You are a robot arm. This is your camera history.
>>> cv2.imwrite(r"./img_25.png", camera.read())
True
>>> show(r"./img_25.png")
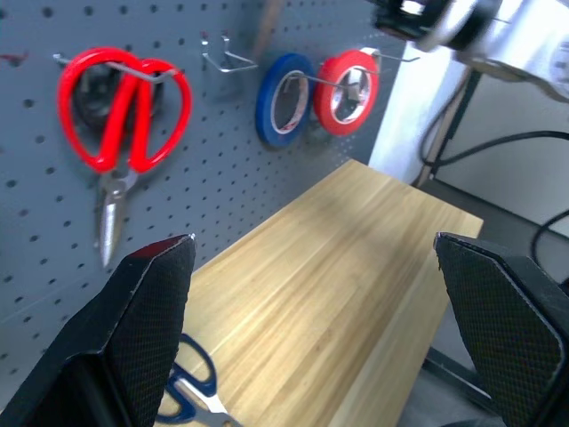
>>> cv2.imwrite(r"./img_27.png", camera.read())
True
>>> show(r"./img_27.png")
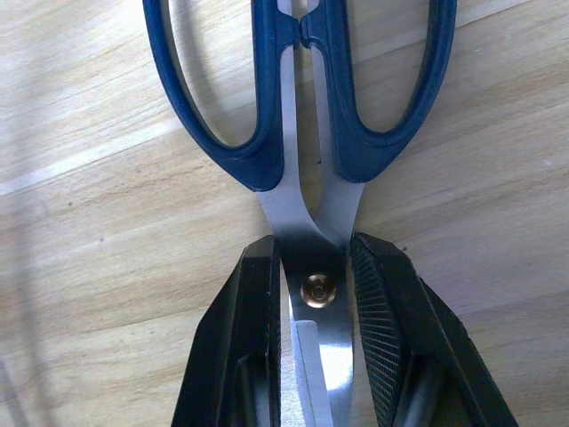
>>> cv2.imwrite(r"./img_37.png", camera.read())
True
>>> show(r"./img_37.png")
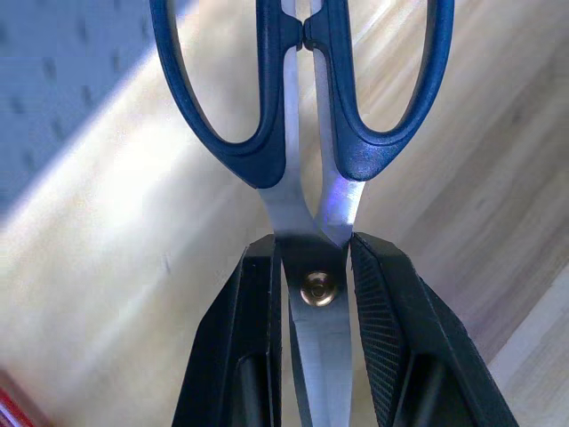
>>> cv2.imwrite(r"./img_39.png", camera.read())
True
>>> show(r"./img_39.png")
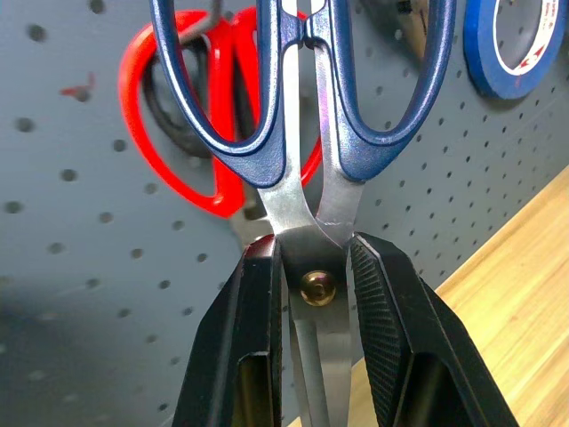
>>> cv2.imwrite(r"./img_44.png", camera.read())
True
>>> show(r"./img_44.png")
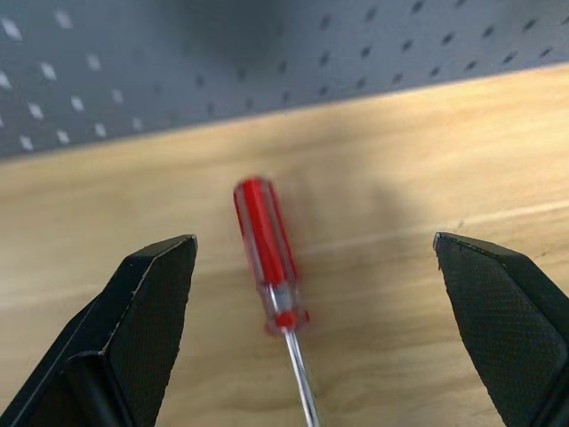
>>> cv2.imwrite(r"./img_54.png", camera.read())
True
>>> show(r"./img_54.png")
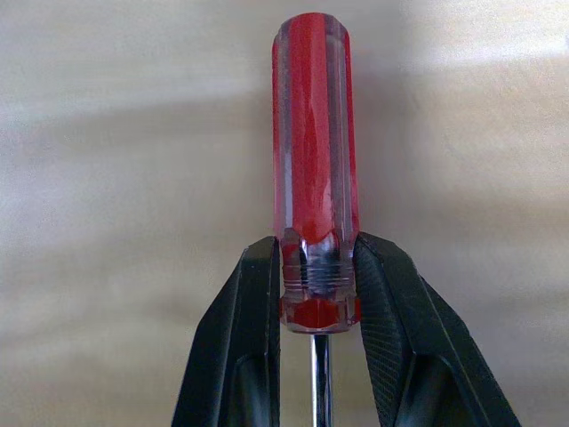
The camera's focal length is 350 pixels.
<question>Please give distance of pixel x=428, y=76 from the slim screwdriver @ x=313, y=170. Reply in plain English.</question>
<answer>Around 5.1 centimetres, point to point.</answer>
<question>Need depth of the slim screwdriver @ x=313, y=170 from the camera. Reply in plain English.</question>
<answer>Estimated at 9.2 centimetres.</answer>
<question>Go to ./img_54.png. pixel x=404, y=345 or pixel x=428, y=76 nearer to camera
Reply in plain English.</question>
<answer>pixel x=404, y=345</answer>
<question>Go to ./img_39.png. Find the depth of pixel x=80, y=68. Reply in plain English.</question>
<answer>13.4 centimetres, roughly.</answer>
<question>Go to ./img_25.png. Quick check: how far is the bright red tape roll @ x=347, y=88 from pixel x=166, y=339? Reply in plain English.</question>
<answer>About 48.7 centimetres, straight-line.</answer>
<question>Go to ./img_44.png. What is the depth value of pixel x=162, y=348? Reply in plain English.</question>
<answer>About 7.5 centimetres.</answer>
